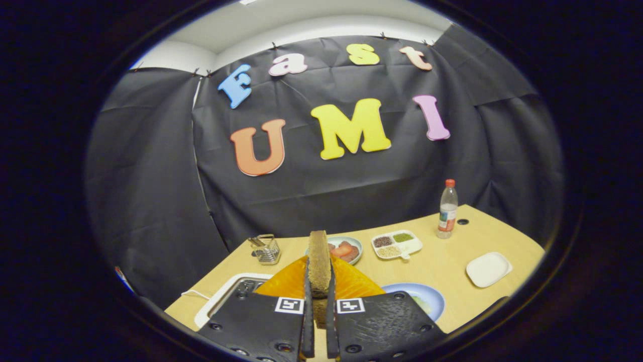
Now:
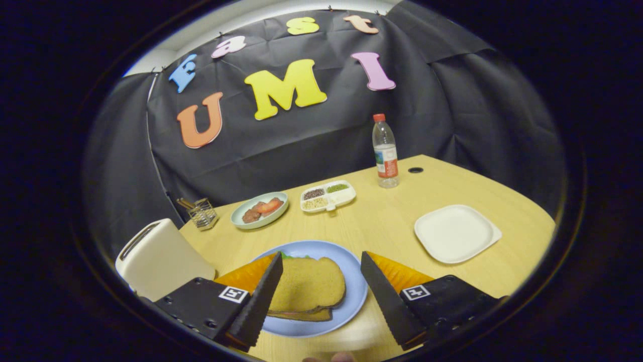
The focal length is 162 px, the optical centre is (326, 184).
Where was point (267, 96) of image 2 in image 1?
[334, 135]
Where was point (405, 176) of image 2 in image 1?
[456, 228]
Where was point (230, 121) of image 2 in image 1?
[293, 155]
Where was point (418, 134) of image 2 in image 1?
[462, 182]
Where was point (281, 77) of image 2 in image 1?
[349, 116]
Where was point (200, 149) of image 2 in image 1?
[257, 178]
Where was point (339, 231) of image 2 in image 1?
[415, 275]
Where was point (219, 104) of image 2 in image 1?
[281, 133]
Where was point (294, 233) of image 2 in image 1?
[375, 276]
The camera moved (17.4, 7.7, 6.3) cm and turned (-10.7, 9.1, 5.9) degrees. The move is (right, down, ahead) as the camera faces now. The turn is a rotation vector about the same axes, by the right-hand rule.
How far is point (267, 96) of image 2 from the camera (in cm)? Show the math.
In image 1: (334, 135)
Lens distortion: too large to triangulate
Depth ≈ 62.4 cm
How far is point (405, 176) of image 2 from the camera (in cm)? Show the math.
In image 1: (456, 228)
Lens distortion: too large to triangulate
Depth ≈ 51.6 cm
